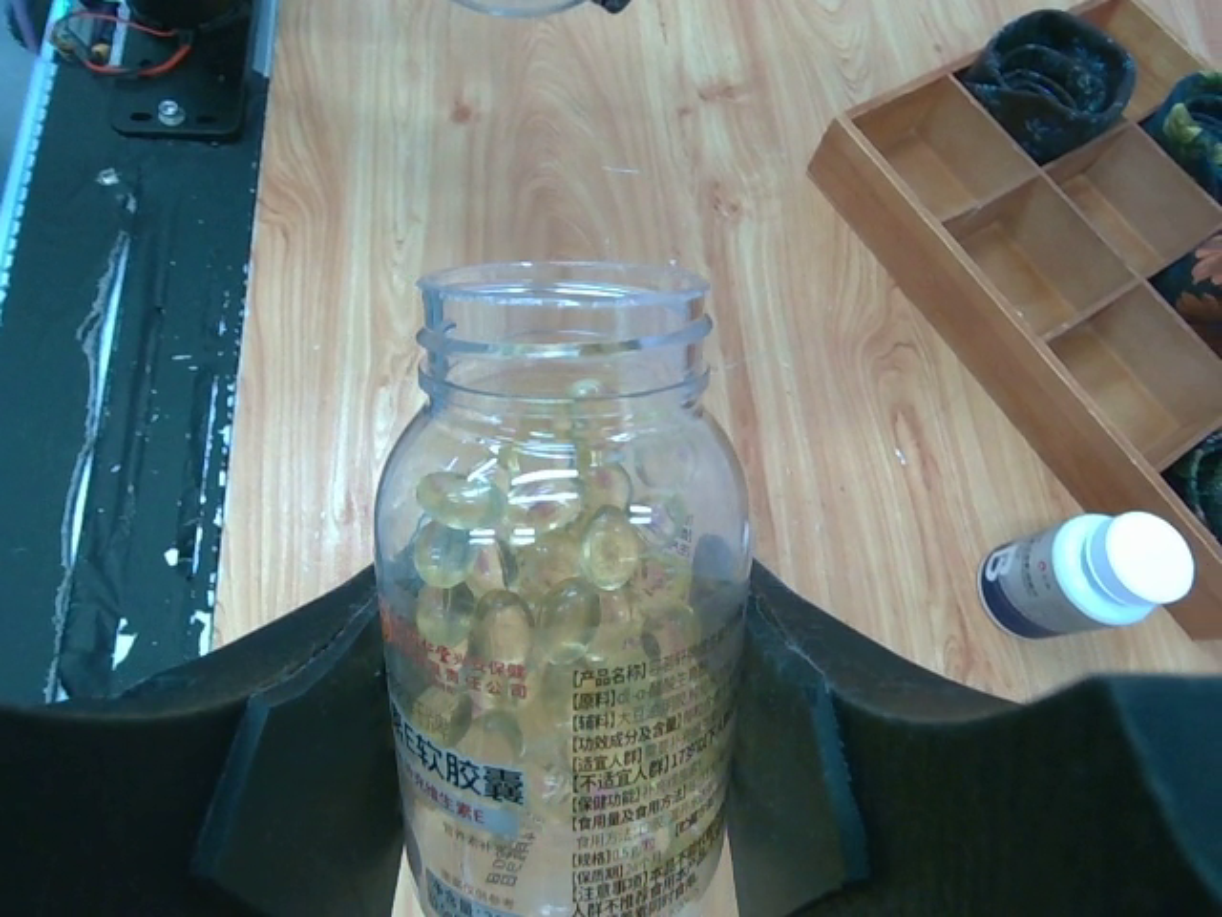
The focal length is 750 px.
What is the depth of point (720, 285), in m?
0.43
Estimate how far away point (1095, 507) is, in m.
0.40
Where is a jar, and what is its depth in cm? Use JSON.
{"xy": [566, 533], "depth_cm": 8.2}
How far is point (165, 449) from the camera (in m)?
0.36
